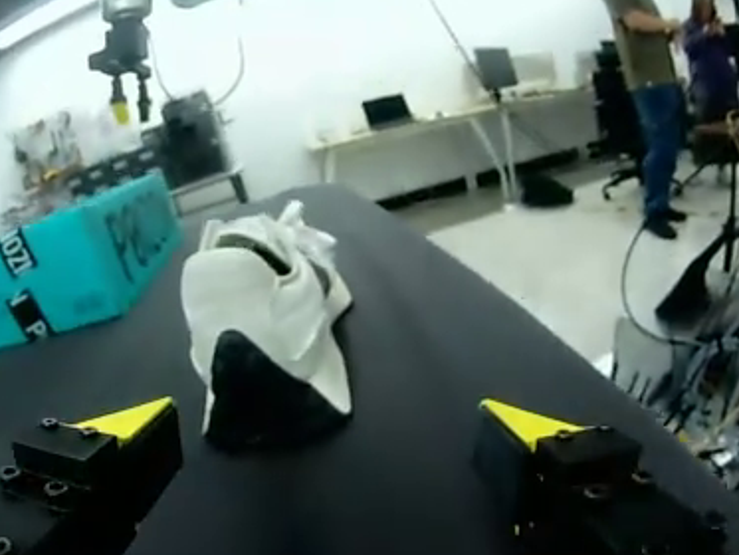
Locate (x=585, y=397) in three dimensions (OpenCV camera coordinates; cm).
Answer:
(12.3, 6.9, 20.9)

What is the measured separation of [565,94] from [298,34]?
7.694 feet

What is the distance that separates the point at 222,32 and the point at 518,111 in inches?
103.39

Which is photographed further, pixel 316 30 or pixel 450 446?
pixel 316 30

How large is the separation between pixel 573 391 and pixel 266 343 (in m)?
0.174

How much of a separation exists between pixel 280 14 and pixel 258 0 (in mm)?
220

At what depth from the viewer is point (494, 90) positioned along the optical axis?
3007mm

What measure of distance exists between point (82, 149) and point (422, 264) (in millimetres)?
3171

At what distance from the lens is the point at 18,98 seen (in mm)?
2396

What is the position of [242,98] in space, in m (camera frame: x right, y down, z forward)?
(-0.963, -1.380, 2.909)

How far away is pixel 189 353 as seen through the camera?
35.8 cm

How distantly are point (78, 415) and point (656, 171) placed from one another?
268.8 centimetres

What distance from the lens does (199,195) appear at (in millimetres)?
3136

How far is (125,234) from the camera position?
54.3 cm

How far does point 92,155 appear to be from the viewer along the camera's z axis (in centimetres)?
253.6

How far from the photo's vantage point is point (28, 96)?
242.2 centimetres

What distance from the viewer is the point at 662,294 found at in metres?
1.487

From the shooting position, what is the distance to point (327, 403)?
9.07 inches

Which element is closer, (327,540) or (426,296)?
(327,540)

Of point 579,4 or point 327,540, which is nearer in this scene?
point 327,540

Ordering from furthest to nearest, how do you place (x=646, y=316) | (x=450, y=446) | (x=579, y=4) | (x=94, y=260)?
(x=579, y=4) → (x=646, y=316) → (x=94, y=260) → (x=450, y=446)

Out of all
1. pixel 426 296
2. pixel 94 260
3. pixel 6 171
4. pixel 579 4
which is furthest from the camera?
pixel 579 4

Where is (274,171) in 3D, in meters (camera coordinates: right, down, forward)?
(-0.745, -0.834, 3.166)
